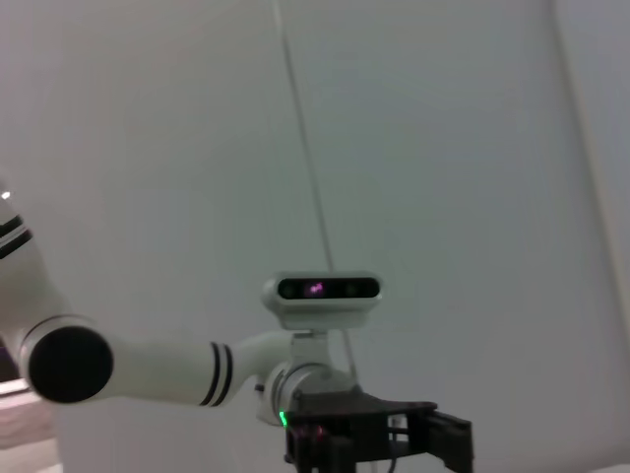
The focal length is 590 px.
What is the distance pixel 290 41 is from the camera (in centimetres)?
80.1

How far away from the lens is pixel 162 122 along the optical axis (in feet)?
2.59

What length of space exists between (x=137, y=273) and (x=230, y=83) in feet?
0.92

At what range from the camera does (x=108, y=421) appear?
2.570ft

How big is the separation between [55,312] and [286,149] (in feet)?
1.34

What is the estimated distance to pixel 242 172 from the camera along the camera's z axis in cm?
79.9

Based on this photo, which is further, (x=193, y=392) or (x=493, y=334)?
(x=493, y=334)

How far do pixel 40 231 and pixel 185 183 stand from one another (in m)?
0.19

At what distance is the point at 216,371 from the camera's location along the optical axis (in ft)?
1.76

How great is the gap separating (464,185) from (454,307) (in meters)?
0.17

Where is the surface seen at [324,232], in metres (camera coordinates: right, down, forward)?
(0.004, -0.008, 0.806)

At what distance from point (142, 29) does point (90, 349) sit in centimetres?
48.9

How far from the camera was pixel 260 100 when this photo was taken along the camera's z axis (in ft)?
2.62

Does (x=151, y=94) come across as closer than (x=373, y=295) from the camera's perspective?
No

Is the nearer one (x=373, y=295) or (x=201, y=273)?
(x=373, y=295)

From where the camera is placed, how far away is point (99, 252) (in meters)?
0.78

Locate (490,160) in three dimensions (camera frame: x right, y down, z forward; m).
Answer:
(0.231, -0.107, 0.818)

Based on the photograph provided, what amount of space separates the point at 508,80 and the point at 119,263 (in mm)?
578

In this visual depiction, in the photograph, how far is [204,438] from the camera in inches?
31.39

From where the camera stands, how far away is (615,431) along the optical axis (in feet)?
2.73

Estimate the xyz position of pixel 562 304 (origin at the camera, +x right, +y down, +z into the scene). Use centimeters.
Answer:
(33.1, 9.2, 82.5)
